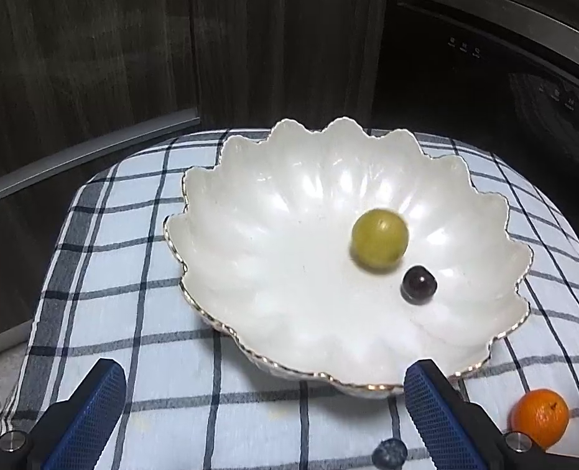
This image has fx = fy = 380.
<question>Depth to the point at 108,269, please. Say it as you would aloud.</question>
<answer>Thirty-one centimetres</answer>
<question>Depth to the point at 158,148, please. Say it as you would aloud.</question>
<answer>Forty-five centimetres</answer>
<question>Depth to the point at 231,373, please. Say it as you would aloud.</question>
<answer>Twenty-five centimetres</answer>
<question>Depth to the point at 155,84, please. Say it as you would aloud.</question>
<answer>Fifty-seven centimetres</answer>
